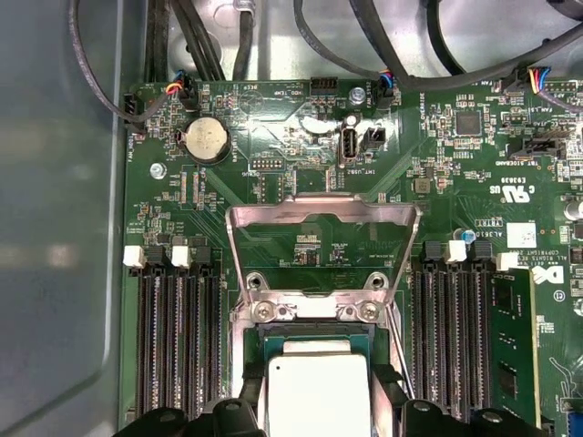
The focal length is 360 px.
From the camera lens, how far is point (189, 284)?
0.163 m

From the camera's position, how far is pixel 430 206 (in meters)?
0.166

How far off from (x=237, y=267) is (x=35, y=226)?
0.078 m

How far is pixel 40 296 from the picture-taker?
0.394 ft

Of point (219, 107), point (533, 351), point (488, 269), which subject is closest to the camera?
point (533, 351)

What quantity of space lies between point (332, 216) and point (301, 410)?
0.083 meters

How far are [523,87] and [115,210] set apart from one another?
197 mm

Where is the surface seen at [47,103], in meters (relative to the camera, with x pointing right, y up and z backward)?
(-0.085, 0.042, -0.125)

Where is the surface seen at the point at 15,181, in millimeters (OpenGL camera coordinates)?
(-85, 13, -110)

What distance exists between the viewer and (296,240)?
16.7cm

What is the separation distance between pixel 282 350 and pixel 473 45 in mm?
179

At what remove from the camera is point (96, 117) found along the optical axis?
153 millimetres

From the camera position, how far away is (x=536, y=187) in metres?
0.166

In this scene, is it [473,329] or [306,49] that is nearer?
[473,329]

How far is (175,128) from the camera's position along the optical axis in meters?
0.172

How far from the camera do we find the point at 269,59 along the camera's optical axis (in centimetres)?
18.9

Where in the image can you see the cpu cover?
[273,214]

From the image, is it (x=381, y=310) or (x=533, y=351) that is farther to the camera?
(x=381, y=310)
